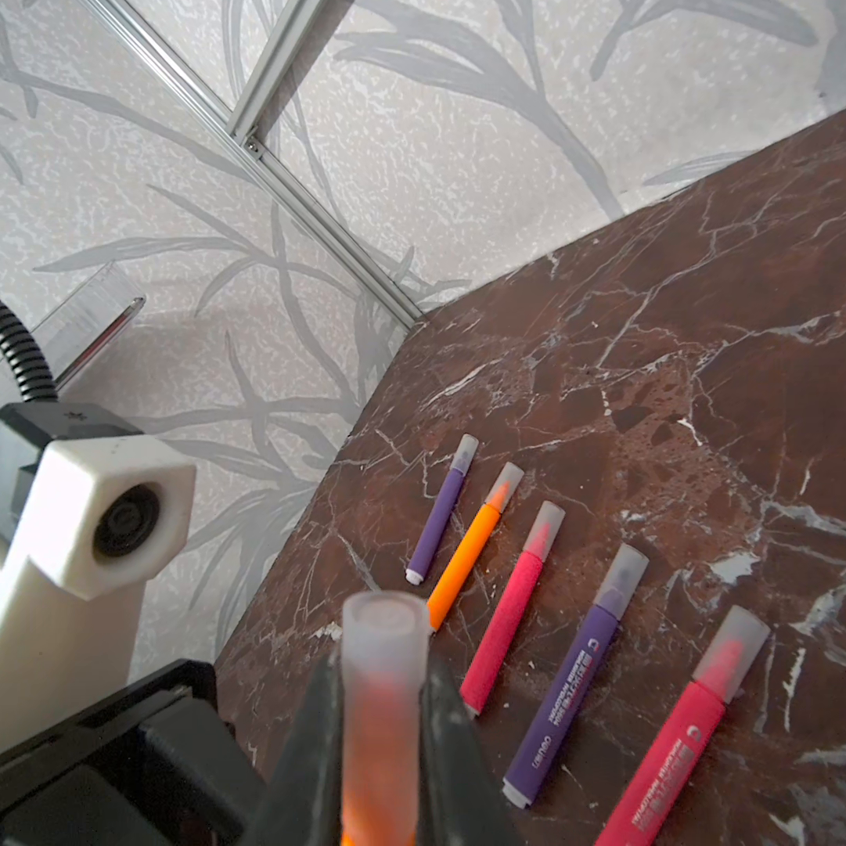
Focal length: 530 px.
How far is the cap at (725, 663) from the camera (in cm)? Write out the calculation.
Real span: about 3.6 cm
Edge pixels: (710, 690), (753, 615)
Apparent span = sqrt((753 - 710)^2 + (690 - 615)^2) = 86 px
Distance = focal length * real span / apparent span = 530 * 3.6 / 86 = 22.2 cm
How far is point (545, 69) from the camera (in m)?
0.54
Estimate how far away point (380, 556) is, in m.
0.50
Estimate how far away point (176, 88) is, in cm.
78.5
